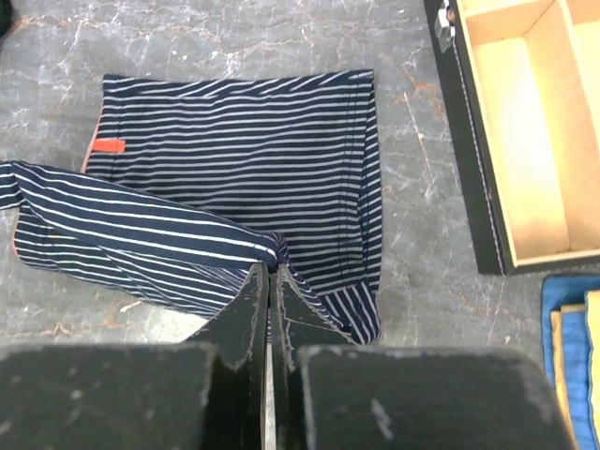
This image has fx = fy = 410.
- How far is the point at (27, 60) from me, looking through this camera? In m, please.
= 0.350
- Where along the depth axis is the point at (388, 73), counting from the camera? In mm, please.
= 315
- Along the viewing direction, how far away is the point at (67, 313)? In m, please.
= 0.321
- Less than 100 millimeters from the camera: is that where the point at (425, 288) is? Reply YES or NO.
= NO.
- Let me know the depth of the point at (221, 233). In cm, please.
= 17.9
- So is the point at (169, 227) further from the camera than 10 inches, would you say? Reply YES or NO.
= NO.
